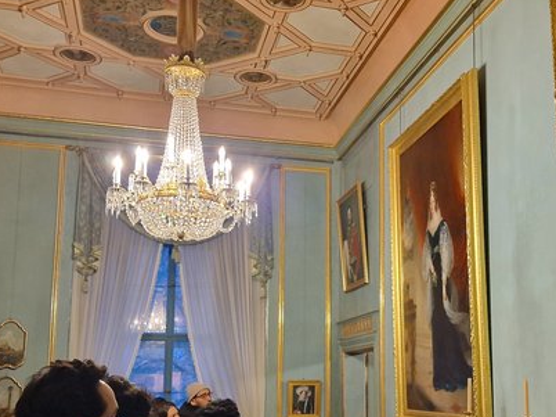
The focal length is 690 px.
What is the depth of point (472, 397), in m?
5.176
